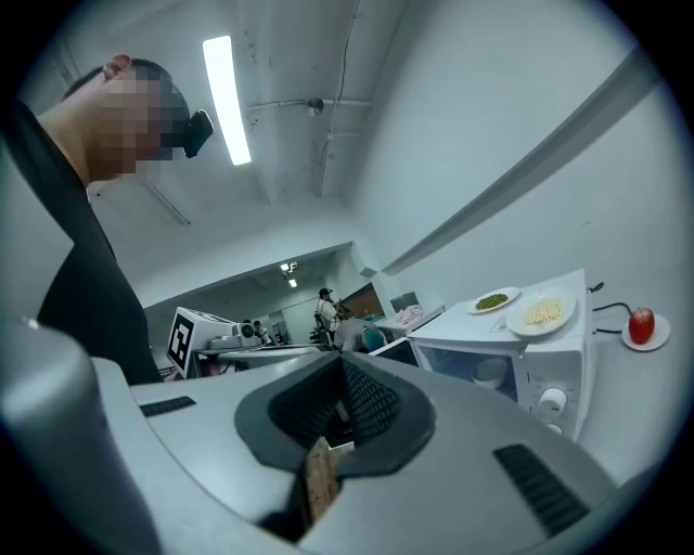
How much further away from here is the surface at (293, 221) than the surface at (436, 192)? Roughly is fine. Say it as you would aloud.
one hundred forty centimetres
i need the depth for the surface at (344, 296)
Roughly is fine. Say it as you would aloud.
five hundred thirty-four centimetres
How far is the surface at (390, 323) from me, looking through this camera? Roughly is fine. Say it as you would aloud.
one hundred ninety-seven centimetres
Camera-to-surface at (384, 149) range? Roughly is fine. Say it as you would aloud.
one hundred fifty-four centimetres
Determine whether the surface at (245, 281) or the surface at (275, 218) is closer to the camera.
the surface at (275, 218)
How far is the surface at (245, 281) to the surface at (275, 218)? Roughly is fine. Say it as you would aloud.
three hundred four centimetres
Between the surface at (384, 149) and the surface at (293, 221), how far is it? Roughly is fine. Say it as you would aloud.
one hundred seventy-eight centimetres
